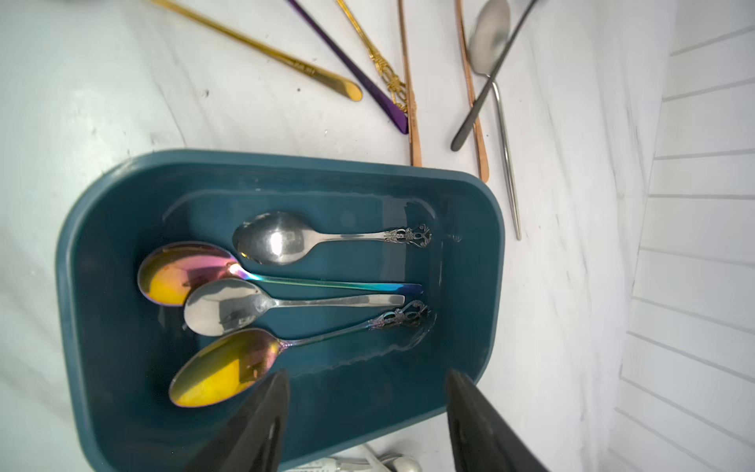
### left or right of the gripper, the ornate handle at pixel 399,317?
Right

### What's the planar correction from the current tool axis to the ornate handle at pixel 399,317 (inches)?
Right 1.1 in, then down 3.2 in

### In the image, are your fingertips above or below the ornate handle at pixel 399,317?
Below

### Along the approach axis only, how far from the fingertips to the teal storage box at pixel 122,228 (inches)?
Around 2.2 in

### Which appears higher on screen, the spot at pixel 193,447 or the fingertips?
The fingertips

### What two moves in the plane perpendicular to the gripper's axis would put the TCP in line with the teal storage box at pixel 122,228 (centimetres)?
Left 12.3 cm, then up 3.2 cm

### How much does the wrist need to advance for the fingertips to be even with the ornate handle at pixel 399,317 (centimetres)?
Around 12.2 cm

